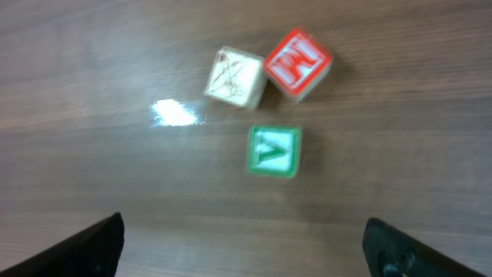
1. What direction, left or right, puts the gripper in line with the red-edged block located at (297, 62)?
Right, judging by the image.
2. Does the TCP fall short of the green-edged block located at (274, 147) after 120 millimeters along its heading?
No
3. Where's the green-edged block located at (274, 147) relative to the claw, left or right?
The answer is right.
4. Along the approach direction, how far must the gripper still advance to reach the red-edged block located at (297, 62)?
0.080 meters in the pointing direction.
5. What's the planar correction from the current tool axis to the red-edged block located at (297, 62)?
Go 0.031 meters to the right and 0.050 meters up.
